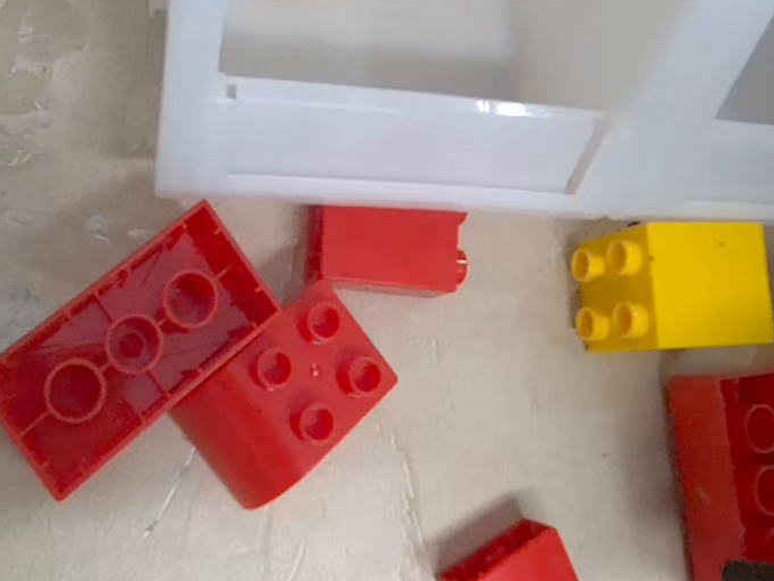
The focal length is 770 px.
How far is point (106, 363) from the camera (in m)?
0.17
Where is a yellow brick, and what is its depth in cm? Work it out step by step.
Position in the image: (677, 282)
Edges: (667, 224), (675, 348)
Size in the image = √((675 - 667)² + (348 - 224)²) = 124 px
Actual size ≈ 3.1 cm
Distance = focal length · actual size / size in the image = 770 · 3.1 / 124 = 19.2 cm
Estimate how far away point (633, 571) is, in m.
0.22
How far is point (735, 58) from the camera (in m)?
0.17
